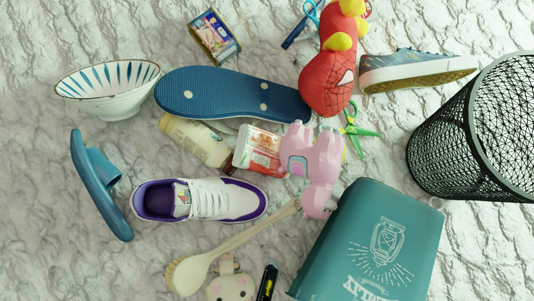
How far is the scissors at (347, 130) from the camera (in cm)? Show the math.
Edge pixels: (349, 100), (379, 136)
True size across the view ≈ 9.3 cm
Size in pixels = √((379 - 349)² + (136 - 100)²) = 47 px
Focal length ≈ 380 px
Depth = focal length · true size / size in pixels = 380 · 9.3 / 47 = 75.2 cm
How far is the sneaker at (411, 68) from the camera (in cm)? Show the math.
Edge pixels: (358, 74), (477, 59)
True size across the view ≈ 23.2 cm
Size in pixels = √((477 - 358)² + (74 - 59)²) = 120 px
Depth = focal length · true size / size in pixels = 380 · 23.2 / 120 = 73.5 cm
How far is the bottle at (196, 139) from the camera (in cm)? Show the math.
Edge pixels: (163, 113), (236, 168)
True size across the view ≈ 16.6 cm
Size in pixels = √((236 - 163)² + (168 - 113)²) = 91 px
Depth = focal length · true size / size in pixels = 380 · 16.6 / 91 = 69.3 cm
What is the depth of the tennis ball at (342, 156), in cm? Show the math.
Edge pixels: (315, 137), (345, 157)
True size across the view ≈ 6.6 cm
Size in pixels = √((345 - 315)² + (157 - 137)²) = 36 px
Depth = focal length · true size / size in pixels = 380 · 6.6 / 36 = 69.7 cm
